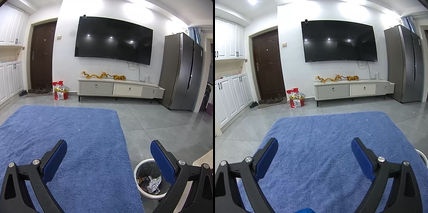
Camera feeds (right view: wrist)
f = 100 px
the rug located at column 332, row 141 or the point at column 296, row 89 in front: The rug located at column 332, row 141
the point at column 398, row 119 depth value: 1.19 m
proximity winner the point at column 299, row 135 vs the point at column 230, row 123: The point at column 299, row 135
estimated depth of the point at column 297, row 87: 1.98 m
spatial distance the rug located at column 332, row 141 to the point at column 230, row 123: 2.12 m
